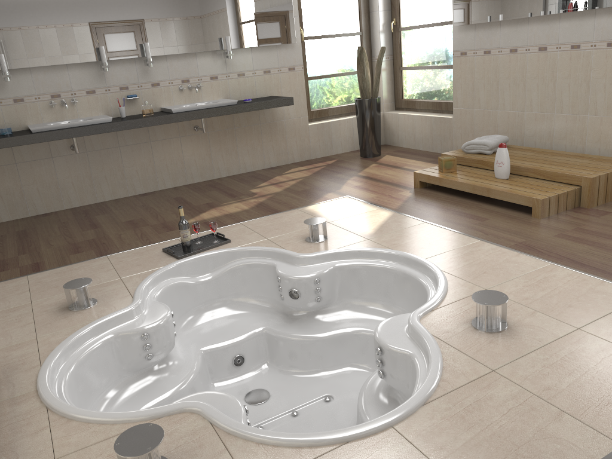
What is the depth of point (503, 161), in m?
4.006
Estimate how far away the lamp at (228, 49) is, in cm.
530.0
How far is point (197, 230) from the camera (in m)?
3.663
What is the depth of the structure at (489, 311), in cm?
230.1
